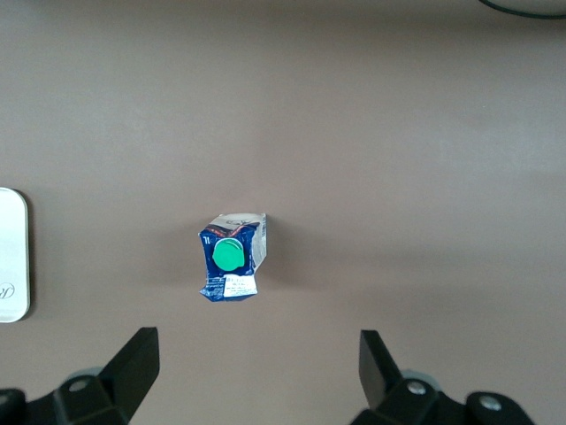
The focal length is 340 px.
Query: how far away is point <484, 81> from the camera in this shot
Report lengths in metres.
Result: 0.534 m.
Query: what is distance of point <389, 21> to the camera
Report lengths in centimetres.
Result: 52.3 cm.
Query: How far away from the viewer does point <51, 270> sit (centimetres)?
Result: 55.6 cm.
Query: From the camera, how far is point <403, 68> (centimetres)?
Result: 53.0 cm.
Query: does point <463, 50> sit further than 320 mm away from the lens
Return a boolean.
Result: True
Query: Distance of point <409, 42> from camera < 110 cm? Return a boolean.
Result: True
